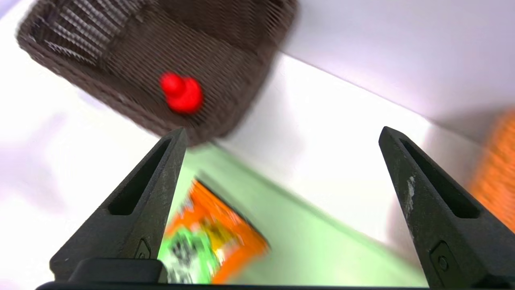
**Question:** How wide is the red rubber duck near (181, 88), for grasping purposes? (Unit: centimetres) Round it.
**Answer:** 5 centimetres.

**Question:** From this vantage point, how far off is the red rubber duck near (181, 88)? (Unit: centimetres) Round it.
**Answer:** 32 centimetres.

